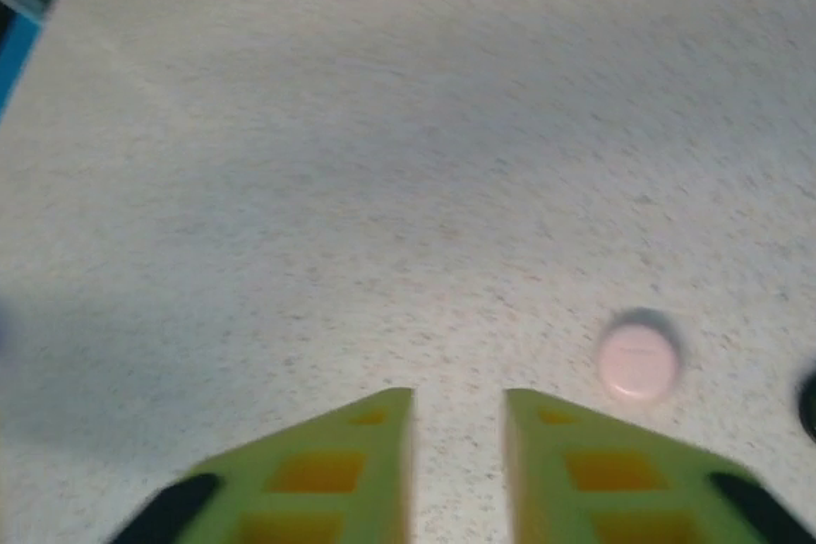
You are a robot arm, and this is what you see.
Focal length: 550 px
Prompt: Would the NumPy slice img[:, img.shape[1] // 2:] include the part of the pink case near (638,361)?
Response: Yes.

Prompt: If the photo were rotated a quarter turn clockwise, would the pink case near (638,361) end up nearer the top or bottom?
Response: Bottom.

